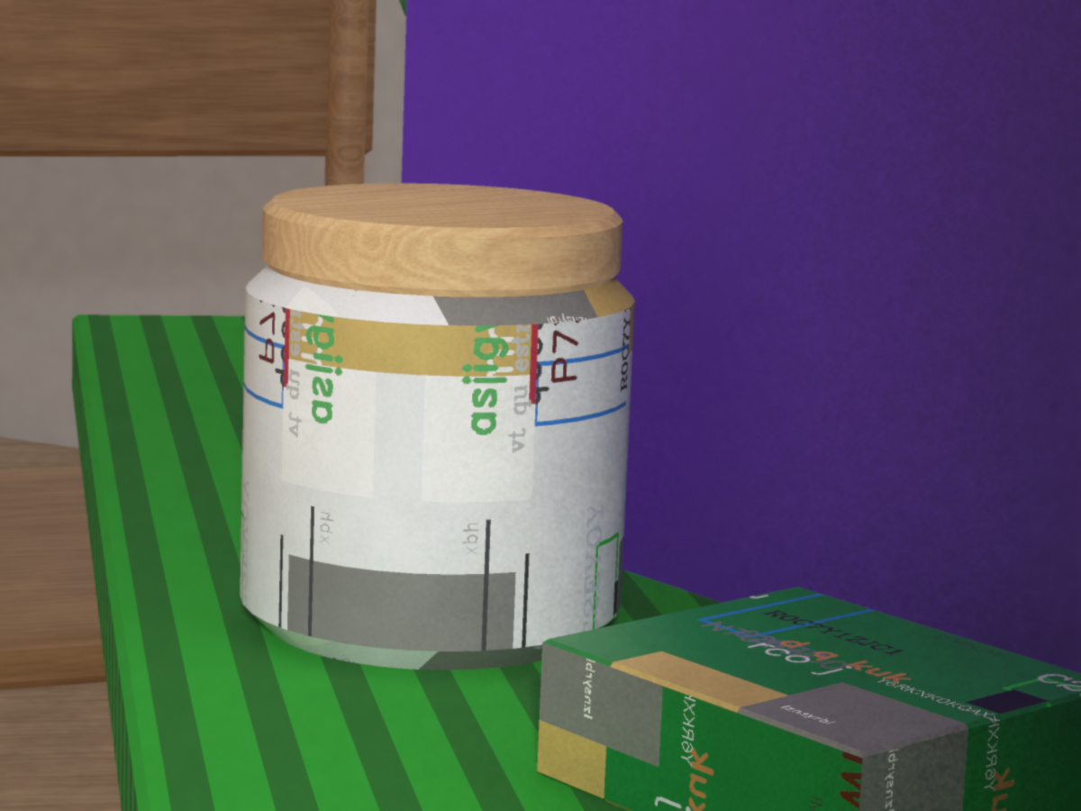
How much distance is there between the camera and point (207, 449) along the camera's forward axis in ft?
2.634

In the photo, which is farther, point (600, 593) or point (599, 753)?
point (600, 593)

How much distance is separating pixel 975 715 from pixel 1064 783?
2.9cm

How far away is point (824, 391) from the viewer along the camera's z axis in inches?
24.61

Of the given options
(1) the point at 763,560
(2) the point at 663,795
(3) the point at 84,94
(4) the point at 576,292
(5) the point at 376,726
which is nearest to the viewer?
(2) the point at 663,795

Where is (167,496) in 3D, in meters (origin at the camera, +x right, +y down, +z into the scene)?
(-0.102, 0.025, 0.743)

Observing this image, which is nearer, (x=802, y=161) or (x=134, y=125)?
(x=802, y=161)

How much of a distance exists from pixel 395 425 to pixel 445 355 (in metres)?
0.019

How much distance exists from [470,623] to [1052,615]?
0.124m

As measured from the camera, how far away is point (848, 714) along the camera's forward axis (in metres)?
0.484

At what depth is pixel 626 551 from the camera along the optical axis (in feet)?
2.241

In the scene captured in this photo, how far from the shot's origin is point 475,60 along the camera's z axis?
710 millimetres

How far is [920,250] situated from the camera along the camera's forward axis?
59.9cm

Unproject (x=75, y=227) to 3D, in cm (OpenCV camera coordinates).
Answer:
(-68.8, -26.3, 402.5)

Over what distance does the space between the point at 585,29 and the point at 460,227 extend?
0.118m

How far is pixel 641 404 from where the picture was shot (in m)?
0.673

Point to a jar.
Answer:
(435,423)

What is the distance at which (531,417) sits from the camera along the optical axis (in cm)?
58.3
